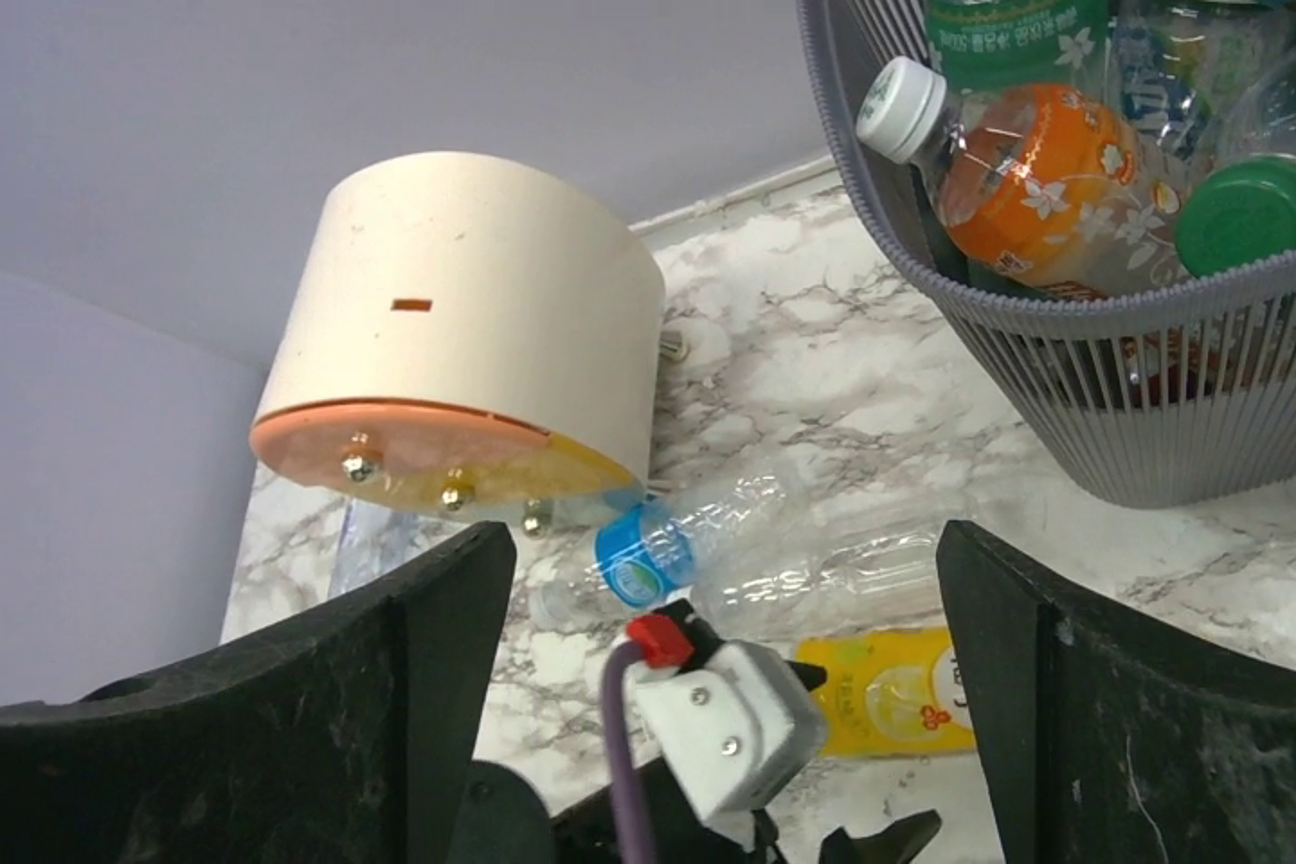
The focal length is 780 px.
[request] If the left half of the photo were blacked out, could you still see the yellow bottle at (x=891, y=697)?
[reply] yes
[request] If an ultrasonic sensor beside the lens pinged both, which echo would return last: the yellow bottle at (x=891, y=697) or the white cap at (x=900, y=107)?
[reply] the yellow bottle
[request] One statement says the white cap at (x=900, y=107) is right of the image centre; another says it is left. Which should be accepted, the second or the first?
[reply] the first
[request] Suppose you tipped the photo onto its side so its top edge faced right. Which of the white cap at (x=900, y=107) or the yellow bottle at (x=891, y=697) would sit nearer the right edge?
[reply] the white cap
